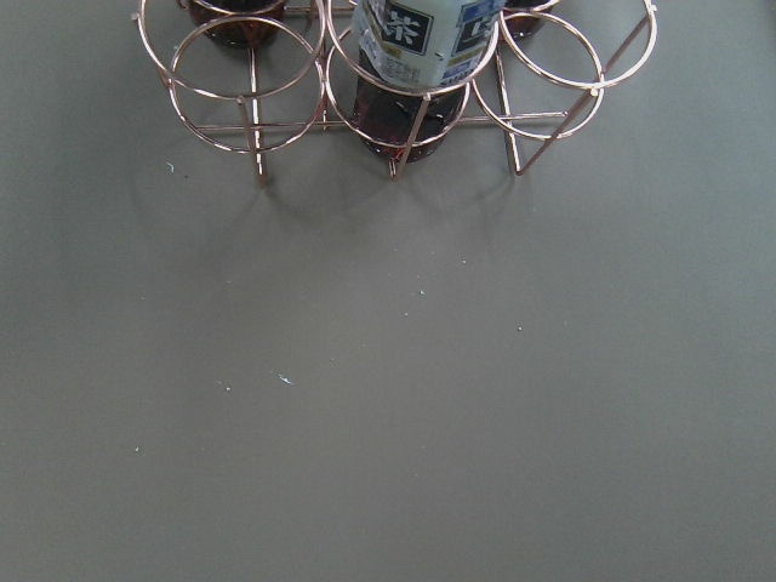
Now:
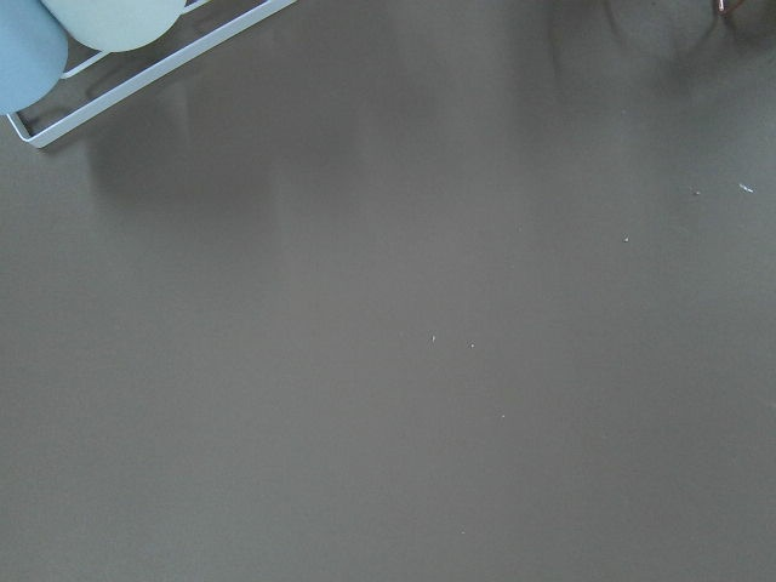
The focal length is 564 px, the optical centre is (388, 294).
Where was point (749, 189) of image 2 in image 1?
[288, 381]
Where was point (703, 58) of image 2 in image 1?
[241, 236]
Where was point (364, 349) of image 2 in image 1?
out of view
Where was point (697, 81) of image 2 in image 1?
[233, 261]
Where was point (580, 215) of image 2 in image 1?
[81, 421]
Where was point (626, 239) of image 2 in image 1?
[137, 447]
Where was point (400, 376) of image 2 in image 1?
out of view
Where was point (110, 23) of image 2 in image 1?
out of view
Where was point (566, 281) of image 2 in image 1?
[59, 503]
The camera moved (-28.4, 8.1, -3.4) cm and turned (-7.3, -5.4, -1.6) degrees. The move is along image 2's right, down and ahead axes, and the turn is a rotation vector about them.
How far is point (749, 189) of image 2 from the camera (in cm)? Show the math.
In image 1: (288, 381)
Lens distortion: small
Without the rotation = (288, 381) rotated by (7.3, 5.4, 1.6) degrees = (342, 306)
Shift in x = 342 − 749 = -407 px
Pixels from centre = 342 − 388 = -46 px
Depth = (focal length × move right − pixels from centre × move ahead) / shift = (564 × (-28.4) − (-46) × (-3.4)) / (-407) = (-16017.6 − 156.4) / (-407) = -16174 / (-407) = 39.7 cm
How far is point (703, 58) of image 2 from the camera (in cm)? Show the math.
In image 1: (241, 236)
Lens distortion: small
Without the rotation = (241, 236) rotated by (7.3, 5.4, 1.6) degrees = (297, 160)
Shift in x = 297 − 703 = -406 px
Pixels from centre = 297 − 388 = -91 px
Depth = (focal length × move right − pixels from centre × move ahead) / shift = (564 × (-28.4) − (-91) × (-3.4)) / (-406) = (-16017.6 − 309.4) / (-406) = -16327 / (-406) = 40.2 cm
